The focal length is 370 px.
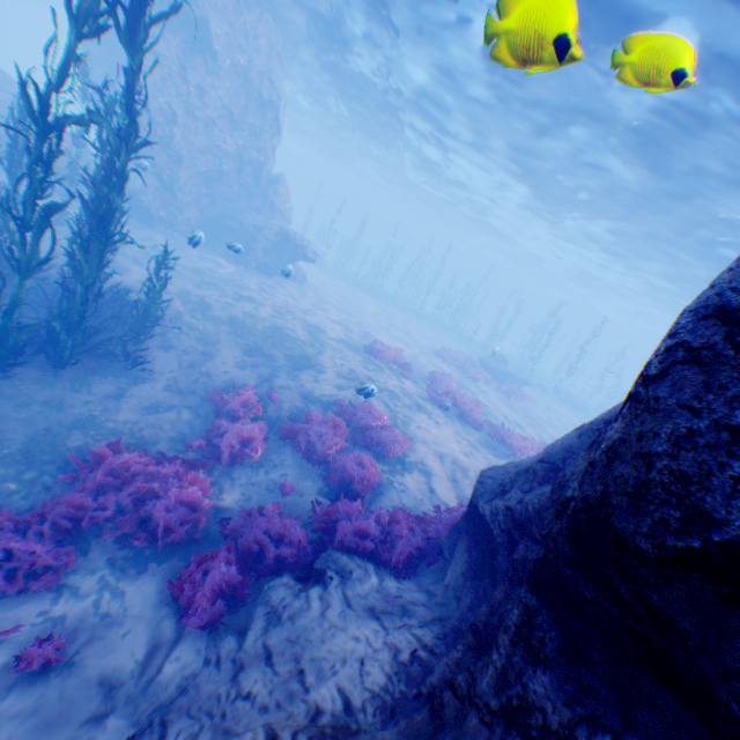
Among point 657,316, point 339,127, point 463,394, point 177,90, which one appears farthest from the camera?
point 657,316

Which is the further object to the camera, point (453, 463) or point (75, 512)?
point (453, 463)

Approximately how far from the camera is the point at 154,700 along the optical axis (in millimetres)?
4176

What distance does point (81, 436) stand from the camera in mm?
7340

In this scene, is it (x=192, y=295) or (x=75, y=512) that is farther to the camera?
(x=192, y=295)

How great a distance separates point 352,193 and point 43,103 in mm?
81064

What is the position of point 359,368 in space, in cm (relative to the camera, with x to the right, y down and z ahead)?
(-44, -7, 1466)

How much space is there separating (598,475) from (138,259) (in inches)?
654

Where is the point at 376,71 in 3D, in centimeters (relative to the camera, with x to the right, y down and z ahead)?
(35, -1641, 2031)

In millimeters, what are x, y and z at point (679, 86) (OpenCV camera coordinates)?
(2380, -2185, 2848)

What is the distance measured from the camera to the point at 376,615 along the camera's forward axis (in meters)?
4.64

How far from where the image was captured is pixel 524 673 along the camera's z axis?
7.58ft

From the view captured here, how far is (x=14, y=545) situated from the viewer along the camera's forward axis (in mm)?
4918

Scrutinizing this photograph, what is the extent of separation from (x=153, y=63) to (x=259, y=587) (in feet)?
74.2

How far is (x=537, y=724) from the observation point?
7.07 feet

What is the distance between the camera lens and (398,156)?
113ft

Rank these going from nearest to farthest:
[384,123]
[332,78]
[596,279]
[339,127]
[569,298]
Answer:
1. [332,78]
2. [384,123]
3. [339,127]
4. [596,279]
5. [569,298]

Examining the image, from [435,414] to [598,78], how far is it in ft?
42.6

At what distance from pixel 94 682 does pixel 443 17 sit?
20.0 m

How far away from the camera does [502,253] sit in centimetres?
5809

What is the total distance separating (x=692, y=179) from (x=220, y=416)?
20.7 m

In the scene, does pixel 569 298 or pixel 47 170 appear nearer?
pixel 47 170

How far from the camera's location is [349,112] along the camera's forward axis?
2925 cm
